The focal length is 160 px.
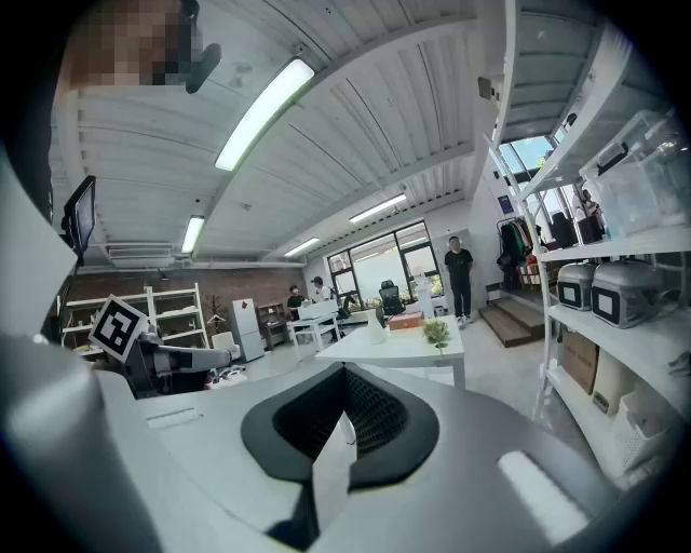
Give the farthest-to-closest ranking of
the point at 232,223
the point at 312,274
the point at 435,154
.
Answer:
the point at 312,274 → the point at 232,223 → the point at 435,154

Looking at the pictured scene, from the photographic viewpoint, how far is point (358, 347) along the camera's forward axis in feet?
3.073

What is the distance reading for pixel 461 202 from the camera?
10.985ft

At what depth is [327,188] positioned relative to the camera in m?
2.534

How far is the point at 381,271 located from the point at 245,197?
397.9 centimetres

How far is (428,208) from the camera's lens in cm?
374.7

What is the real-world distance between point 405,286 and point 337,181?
333.2 centimetres

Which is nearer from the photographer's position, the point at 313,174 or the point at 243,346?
the point at 313,174

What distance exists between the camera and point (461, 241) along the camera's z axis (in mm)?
3099

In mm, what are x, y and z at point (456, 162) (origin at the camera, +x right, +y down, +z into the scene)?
(2026, -2160, 2239)

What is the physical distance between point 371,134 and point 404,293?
3923mm

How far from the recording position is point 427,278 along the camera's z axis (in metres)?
4.206

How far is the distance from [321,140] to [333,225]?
8.193 feet

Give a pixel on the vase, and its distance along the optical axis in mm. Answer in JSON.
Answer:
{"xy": [378, 325], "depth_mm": 929}

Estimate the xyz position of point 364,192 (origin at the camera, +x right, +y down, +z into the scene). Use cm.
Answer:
(35.0, -158.0, 269.7)

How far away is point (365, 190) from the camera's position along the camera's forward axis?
2.682 meters

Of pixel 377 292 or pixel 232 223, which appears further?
pixel 377 292

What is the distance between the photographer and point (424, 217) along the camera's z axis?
3932mm
